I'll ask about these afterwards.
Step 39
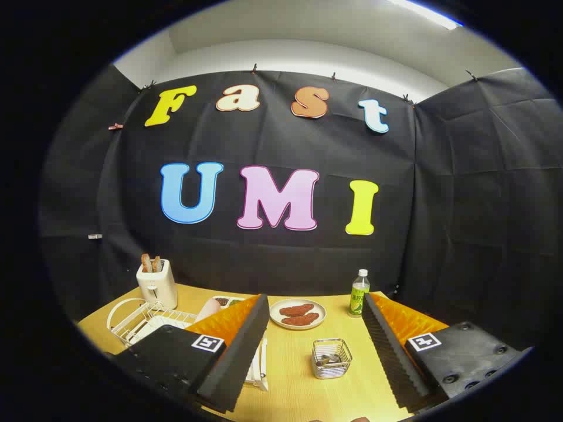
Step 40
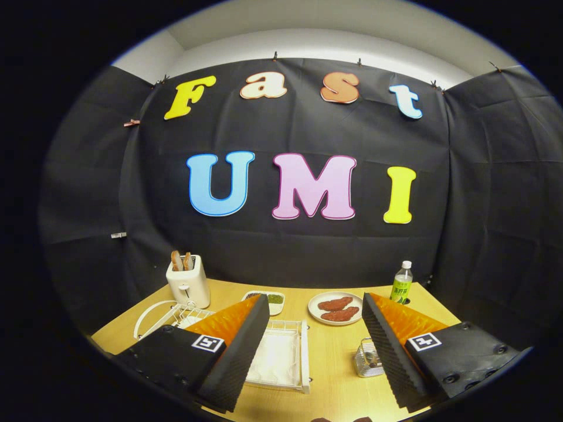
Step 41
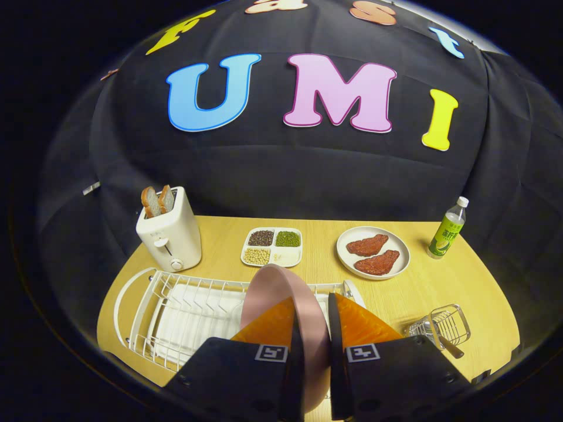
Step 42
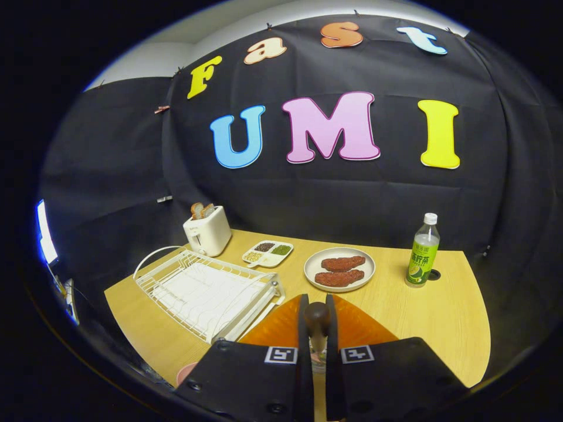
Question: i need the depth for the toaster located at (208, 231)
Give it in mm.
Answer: 654 mm

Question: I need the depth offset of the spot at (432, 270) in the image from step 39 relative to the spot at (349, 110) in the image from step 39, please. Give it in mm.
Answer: -160 mm

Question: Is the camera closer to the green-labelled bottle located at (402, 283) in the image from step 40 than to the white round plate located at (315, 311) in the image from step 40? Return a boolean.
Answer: true

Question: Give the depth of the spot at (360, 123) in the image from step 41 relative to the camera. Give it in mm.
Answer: 490 mm

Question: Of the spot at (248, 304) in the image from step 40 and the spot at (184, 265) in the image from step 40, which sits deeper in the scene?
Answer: the spot at (184, 265) in the image from step 40

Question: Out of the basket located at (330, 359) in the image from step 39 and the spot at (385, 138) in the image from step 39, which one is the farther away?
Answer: the spot at (385, 138) in the image from step 39

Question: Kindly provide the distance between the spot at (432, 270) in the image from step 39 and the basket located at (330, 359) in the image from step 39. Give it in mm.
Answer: 766 mm

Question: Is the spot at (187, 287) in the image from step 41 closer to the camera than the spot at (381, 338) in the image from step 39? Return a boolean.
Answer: false

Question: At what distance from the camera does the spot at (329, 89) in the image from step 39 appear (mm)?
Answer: 857 mm

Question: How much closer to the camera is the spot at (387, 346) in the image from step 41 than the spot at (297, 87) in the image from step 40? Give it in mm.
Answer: 684 mm

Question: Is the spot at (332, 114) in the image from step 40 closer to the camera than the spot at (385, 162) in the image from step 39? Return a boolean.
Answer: true

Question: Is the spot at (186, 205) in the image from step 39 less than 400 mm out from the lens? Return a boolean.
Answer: false

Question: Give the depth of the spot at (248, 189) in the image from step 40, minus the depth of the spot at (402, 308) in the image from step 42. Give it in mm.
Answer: 479 mm

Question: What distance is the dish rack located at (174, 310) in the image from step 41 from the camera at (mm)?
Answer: 317 mm

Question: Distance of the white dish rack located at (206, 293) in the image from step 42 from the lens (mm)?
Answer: 473 mm

